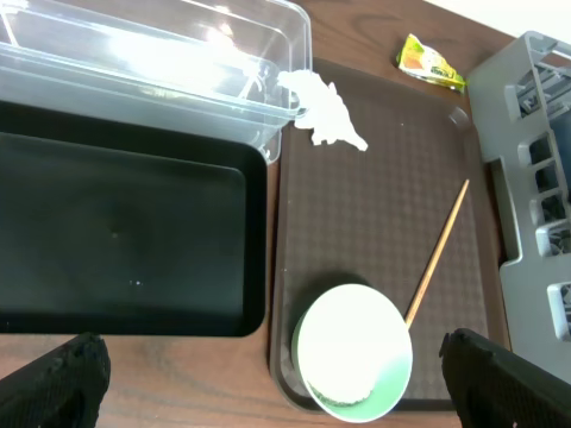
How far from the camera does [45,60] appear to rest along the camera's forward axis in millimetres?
275

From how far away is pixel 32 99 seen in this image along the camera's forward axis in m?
0.324

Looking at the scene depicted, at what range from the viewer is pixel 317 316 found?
0.380 meters

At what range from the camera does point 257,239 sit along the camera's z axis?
385 millimetres

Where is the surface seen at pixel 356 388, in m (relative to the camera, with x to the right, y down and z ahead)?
(0.068, 0.169, 0.375)

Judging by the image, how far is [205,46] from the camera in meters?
0.436

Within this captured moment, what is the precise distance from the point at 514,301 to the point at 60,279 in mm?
514

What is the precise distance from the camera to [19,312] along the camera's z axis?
30.6cm

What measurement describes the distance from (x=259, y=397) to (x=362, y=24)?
0.515 metres

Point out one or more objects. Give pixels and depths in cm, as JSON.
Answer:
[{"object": "mint bowl", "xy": [353, 351], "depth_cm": 38.8}]

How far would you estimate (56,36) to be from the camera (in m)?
0.388

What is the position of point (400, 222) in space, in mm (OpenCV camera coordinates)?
(140, 11, 478)

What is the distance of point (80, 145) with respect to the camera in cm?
36.4

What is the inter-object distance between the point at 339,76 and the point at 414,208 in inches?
7.78

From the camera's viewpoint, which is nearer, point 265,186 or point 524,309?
point 265,186

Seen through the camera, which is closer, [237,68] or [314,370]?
[314,370]

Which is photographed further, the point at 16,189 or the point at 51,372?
the point at 16,189

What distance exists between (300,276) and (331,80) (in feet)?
0.868
